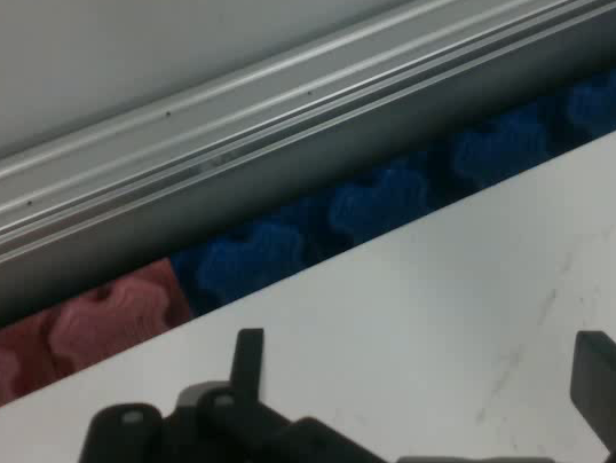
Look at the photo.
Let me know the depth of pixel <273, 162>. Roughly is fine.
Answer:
0.58m
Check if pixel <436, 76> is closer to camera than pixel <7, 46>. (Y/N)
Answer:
N
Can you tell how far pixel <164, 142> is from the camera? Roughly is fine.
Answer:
0.52m
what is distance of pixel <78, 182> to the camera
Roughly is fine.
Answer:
0.50m
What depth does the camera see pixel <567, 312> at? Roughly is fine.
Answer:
0.47m
